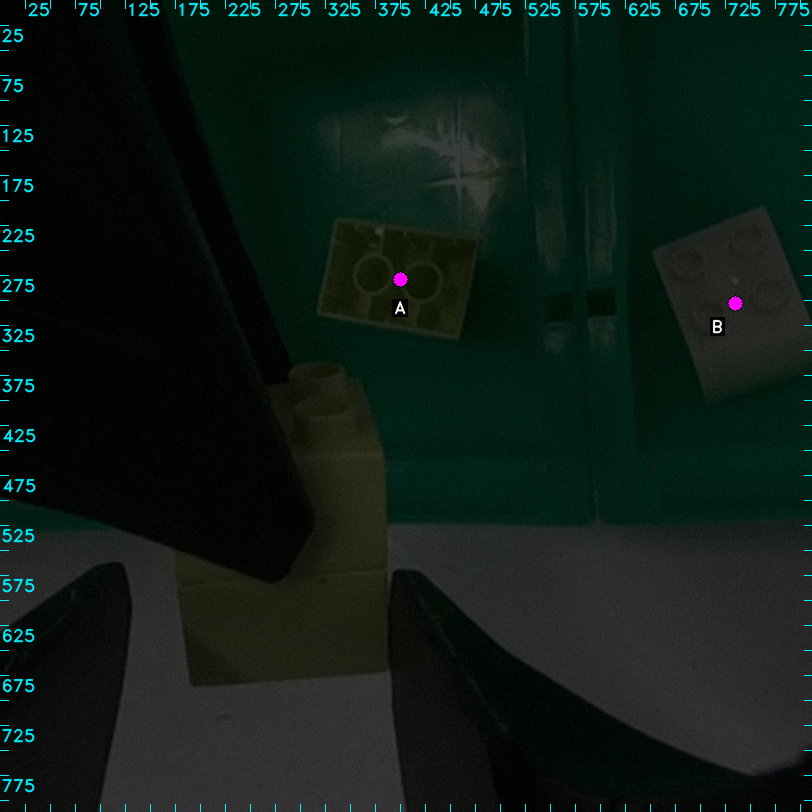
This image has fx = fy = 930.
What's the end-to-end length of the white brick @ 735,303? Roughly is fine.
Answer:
about 5 cm
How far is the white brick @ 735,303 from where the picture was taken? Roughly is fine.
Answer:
about 26 cm
